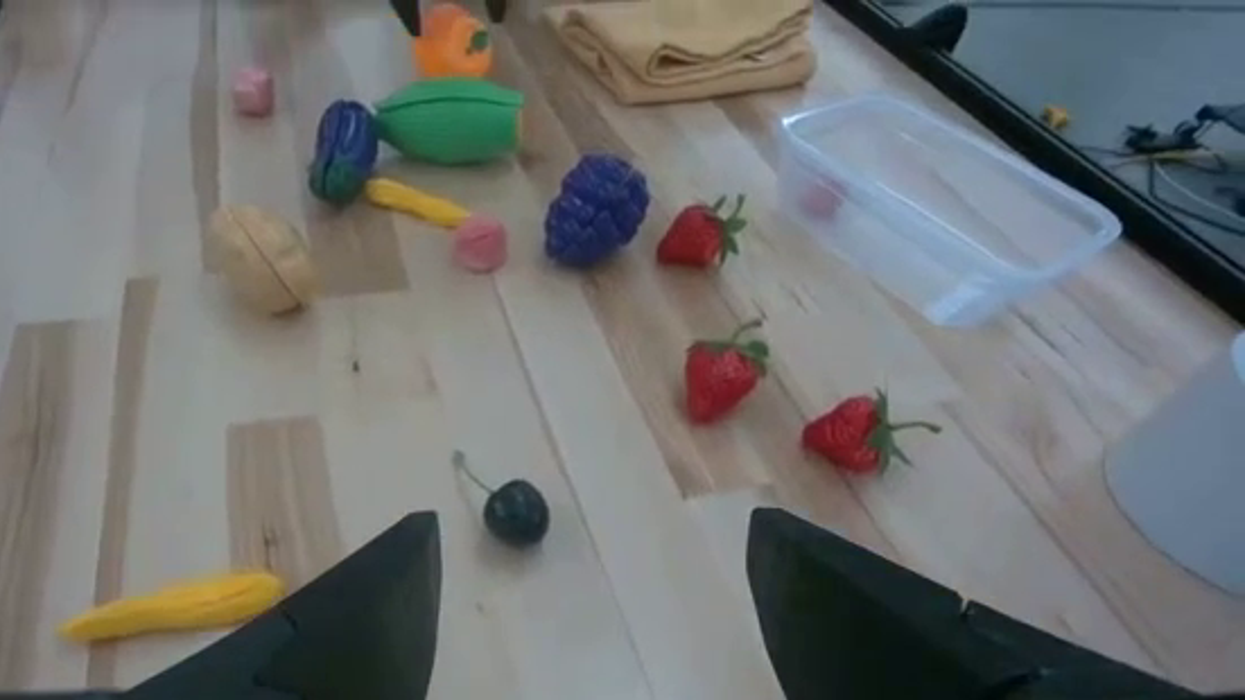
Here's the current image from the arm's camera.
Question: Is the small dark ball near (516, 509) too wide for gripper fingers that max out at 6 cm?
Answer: no

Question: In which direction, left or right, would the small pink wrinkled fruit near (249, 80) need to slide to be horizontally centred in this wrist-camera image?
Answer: right

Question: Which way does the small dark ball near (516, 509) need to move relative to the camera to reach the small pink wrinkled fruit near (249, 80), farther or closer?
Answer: farther

